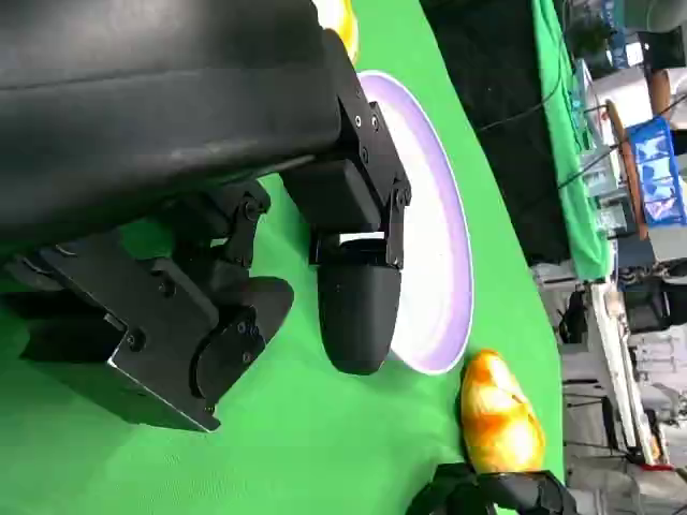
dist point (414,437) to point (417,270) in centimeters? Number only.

11.1

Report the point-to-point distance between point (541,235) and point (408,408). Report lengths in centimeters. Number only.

80.6

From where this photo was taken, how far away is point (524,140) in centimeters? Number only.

83.7

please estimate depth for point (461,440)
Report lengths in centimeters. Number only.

32.4

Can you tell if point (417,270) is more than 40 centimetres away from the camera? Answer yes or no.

No

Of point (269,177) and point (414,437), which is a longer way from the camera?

point (414,437)

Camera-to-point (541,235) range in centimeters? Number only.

95.3

